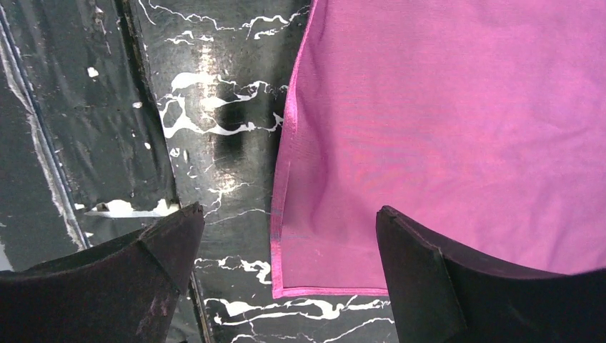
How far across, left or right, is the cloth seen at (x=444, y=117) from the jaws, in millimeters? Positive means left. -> -105
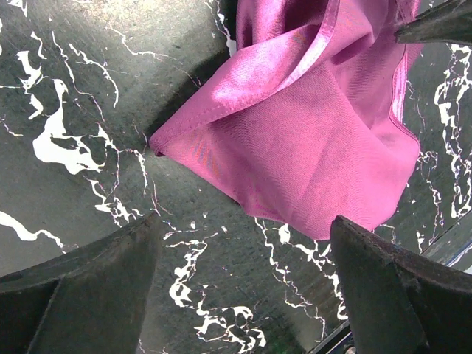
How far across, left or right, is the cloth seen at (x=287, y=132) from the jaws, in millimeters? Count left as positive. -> -23
